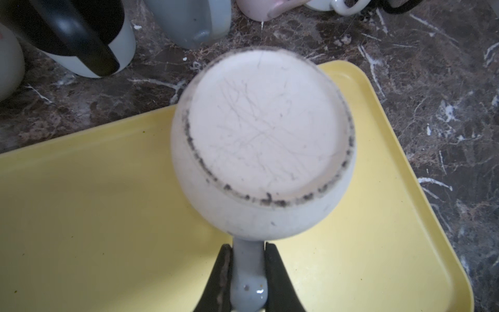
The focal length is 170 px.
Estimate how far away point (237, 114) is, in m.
0.066
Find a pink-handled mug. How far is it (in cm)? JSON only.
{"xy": [260, 10], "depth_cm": 18.8}
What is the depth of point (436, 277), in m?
0.175
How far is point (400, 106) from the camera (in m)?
0.217
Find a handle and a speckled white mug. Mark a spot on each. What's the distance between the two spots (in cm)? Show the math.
Handle: at (58, 12), depth: about 8.4 cm
Speckled white mug: at (264, 131), depth: about 6.5 cm
Offset in the image plane: about 11.3 cm
Depth offset = 8.4 - 6.5 = 1.9 cm
Total distance = sqrt(offset in the image plane^2 + depth offset^2) = sqrt(11.3^2 + 1.9^2) = 11.5 cm
